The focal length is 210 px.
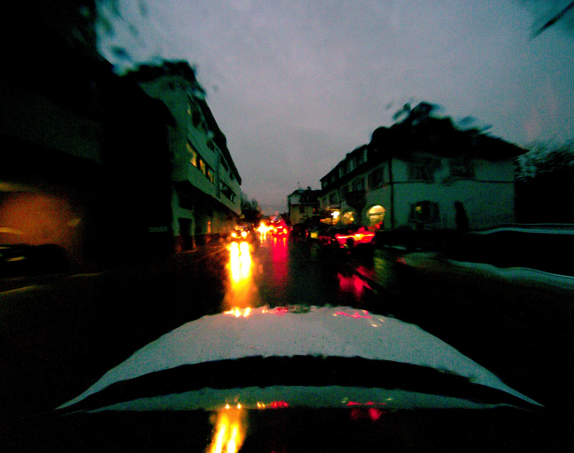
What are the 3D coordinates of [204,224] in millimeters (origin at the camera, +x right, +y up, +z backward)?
(-7886, 87, -19676)

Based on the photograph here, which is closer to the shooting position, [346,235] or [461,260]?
[461,260]

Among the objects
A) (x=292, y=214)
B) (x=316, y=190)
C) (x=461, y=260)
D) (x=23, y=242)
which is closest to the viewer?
(x=461, y=260)

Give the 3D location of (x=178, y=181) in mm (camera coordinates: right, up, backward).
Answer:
(-6717, 2574, -12825)

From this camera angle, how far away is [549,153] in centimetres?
2233

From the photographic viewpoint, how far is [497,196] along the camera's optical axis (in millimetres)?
19206

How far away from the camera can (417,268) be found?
158 inches

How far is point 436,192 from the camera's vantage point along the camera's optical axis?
18368mm

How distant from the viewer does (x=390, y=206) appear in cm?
1843

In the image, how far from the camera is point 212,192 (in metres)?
18.6

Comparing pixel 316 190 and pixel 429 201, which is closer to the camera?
pixel 429 201

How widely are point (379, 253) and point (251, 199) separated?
38.4 meters

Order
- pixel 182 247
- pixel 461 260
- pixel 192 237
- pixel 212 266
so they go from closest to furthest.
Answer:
pixel 461 260 → pixel 182 247 → pixel 192 237 → pixel 212 266

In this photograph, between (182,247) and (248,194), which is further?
(248,194)

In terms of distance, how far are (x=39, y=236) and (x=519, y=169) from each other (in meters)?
39.4

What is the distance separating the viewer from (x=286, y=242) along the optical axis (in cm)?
3211

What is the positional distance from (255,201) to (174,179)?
33443mm

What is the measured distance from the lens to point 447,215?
18.4 m

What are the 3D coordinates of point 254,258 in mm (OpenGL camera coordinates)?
(-1741, -1558, -10265)

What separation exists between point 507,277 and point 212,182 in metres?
19.3

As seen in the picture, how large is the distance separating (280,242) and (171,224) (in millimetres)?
20263

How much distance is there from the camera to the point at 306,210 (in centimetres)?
5100

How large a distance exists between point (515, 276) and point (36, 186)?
1221 centimetres
